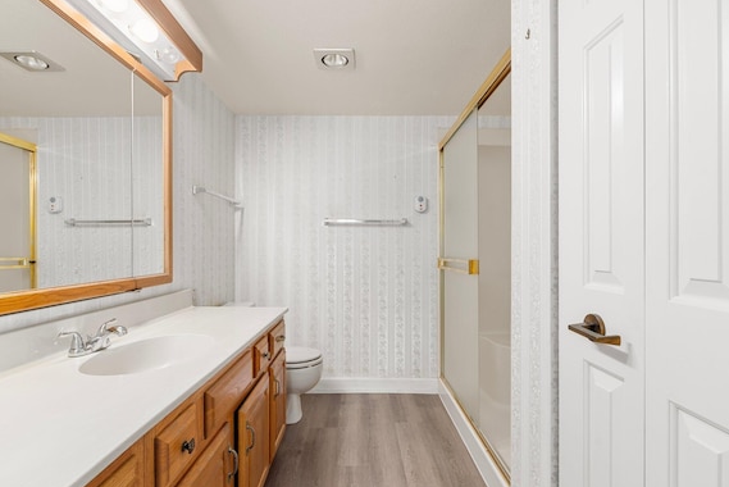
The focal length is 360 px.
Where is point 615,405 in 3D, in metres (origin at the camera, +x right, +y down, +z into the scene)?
(0.56, 0.37, 0.80)

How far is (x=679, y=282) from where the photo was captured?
66cm

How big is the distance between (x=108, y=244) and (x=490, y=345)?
72.7 inches

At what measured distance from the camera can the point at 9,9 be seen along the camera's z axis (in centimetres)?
104

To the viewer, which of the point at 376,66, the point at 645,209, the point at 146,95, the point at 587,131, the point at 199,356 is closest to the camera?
the point at 645,209

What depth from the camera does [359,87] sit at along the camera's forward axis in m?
2.41

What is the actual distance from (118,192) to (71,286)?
0.44 m

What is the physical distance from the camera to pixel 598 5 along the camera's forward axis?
2.83ft

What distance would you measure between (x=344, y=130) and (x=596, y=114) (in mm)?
2230

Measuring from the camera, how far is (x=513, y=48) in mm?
1285

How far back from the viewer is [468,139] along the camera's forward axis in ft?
7.07

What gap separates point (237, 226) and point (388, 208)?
122 cm

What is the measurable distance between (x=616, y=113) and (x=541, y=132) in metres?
0.27

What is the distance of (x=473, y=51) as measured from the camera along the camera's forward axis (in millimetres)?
2003

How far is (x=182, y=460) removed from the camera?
0.84 m

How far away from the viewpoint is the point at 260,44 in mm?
1908

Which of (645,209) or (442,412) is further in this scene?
(442,412)

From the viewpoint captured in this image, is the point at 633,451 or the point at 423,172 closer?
the point at 633,451

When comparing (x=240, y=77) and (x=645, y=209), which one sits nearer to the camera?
(x=645, y=209)

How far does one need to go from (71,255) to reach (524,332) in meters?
1.57

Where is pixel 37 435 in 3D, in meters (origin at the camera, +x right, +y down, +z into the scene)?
(-0.59, 0.35, 0.63)

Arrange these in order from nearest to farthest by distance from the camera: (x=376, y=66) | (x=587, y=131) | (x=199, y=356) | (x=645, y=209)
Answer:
(x=645, y=209), (x=587, y=131), (x=199, y=356), (x=376, y=66)

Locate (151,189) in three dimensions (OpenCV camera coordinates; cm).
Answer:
(-101, -26, 169)
